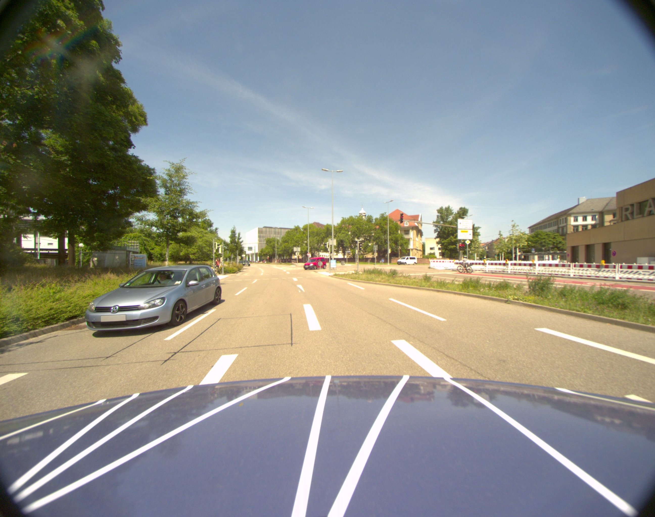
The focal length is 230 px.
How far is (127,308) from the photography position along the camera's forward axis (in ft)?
16.2

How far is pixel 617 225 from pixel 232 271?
39.1m

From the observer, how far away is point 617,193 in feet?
70.9

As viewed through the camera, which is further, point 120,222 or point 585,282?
point 120,222

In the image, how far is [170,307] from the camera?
5402mm

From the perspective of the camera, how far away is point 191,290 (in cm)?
625

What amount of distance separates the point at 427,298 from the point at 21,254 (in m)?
35.4

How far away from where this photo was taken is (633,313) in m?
5.09

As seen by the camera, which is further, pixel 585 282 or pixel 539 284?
pixel 585 282

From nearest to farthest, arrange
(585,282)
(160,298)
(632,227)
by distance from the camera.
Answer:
(160,298)
(585,282)
(632,227)

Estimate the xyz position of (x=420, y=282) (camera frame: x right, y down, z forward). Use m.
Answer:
(5.19, 1.21, 12.98)

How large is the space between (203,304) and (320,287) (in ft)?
22.9

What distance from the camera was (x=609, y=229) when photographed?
2259 cm

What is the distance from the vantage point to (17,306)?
559cm

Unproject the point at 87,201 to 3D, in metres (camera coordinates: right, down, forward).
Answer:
(-13.26, -3.30, 12.66)

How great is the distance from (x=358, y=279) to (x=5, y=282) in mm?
18773

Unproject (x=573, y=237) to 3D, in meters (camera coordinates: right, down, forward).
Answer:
(30.48, -2.88, 28.66)

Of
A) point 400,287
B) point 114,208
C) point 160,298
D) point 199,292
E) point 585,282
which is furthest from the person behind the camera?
point 114,208

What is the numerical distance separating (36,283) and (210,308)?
38.2ft

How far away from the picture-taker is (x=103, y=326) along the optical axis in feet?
15.6

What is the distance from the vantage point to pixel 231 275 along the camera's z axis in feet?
83.1

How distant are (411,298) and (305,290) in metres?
5.56
